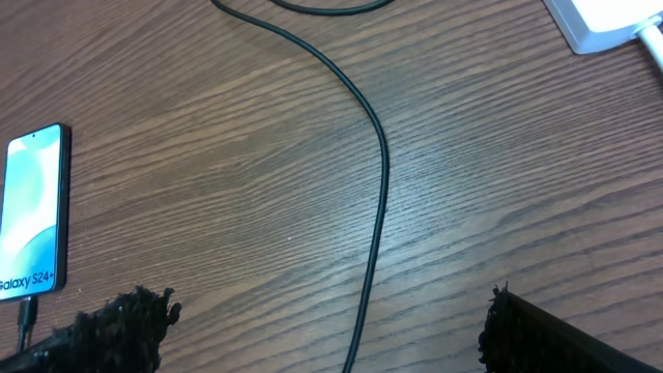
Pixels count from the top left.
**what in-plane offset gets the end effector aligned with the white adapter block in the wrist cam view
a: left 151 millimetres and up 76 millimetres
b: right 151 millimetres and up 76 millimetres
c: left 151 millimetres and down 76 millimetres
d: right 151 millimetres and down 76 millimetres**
b

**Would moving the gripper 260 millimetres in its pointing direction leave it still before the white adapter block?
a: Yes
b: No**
b

